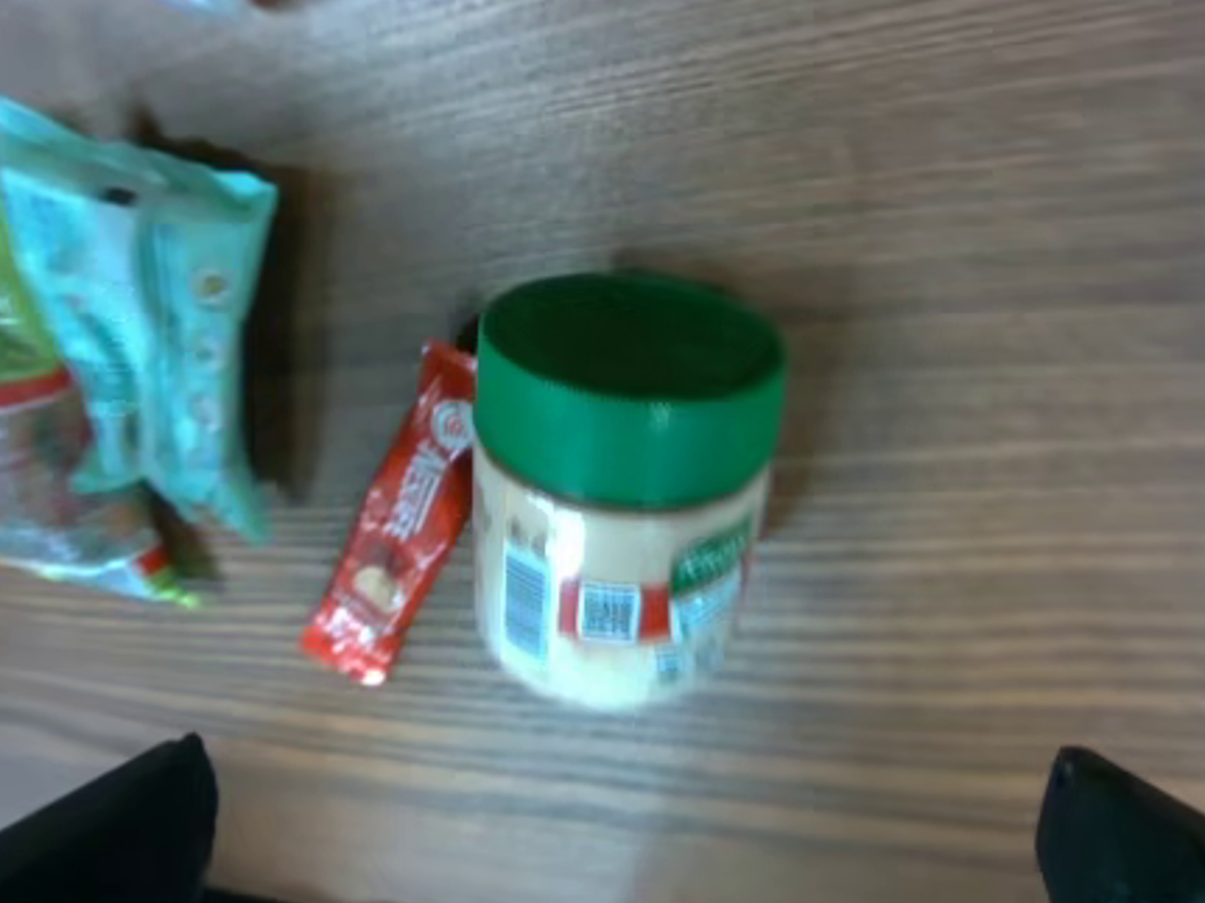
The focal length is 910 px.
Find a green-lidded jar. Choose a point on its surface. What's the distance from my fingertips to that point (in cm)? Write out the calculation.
Where the fingertips would meet: at (623, 789), depth ≈ 9.5 cm
Green-lidded jar: at (630, 362), depth ≈ 17.6 cm
Forward = object depth - fingertip depth = 17.6 - 9.5 = 8.1 cm
Right of the fingertips ≈ 0.1 cm
Down from the fingertips ≈ -5.3 cm
Distance = √(forward² + right² + down²) = √(8.1² + 0.1² + (-5.3)²) = 9.7 cm
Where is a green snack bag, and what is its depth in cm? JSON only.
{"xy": [135, 225], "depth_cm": 22.7}
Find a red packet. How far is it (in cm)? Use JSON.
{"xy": [420, 496], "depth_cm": 26.5}
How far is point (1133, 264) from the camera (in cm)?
18.3
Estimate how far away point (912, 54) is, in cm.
17.9
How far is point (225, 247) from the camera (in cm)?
23.0
